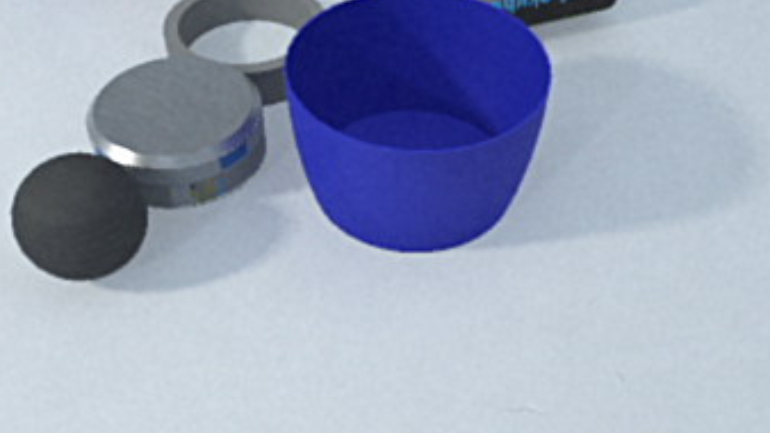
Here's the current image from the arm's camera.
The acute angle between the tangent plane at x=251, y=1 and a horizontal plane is 90°.
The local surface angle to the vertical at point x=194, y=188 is 0°.
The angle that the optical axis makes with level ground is 46°.
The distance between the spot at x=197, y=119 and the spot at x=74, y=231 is 9.0 centimeters.
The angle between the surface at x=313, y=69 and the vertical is 4°.
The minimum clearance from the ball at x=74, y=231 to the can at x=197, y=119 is 0.6 centimeters.
